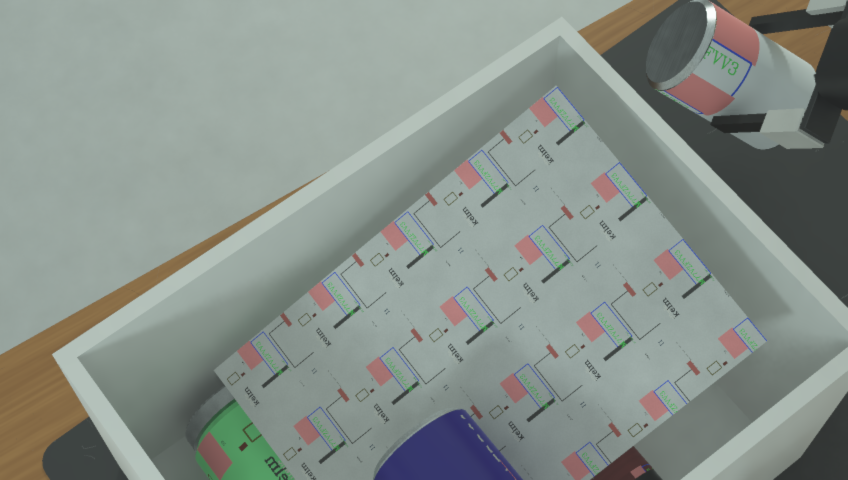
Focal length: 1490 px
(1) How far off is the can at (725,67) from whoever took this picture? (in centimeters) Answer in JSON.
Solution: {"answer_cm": 106.2}
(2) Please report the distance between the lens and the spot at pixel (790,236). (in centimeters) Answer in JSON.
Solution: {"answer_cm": 117.7}
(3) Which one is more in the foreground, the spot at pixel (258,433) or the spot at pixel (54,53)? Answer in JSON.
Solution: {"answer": "spot at pixel (258,433)"}
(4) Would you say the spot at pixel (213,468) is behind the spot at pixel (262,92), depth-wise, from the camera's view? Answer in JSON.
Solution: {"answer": false}
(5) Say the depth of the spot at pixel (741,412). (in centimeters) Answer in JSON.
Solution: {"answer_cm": 110.9}
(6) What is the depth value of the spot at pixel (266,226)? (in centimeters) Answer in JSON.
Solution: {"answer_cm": 93.6}
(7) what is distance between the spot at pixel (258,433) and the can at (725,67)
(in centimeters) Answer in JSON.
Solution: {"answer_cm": 41.7}
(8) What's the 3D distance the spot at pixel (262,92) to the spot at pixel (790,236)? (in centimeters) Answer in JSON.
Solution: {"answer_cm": 118.0}
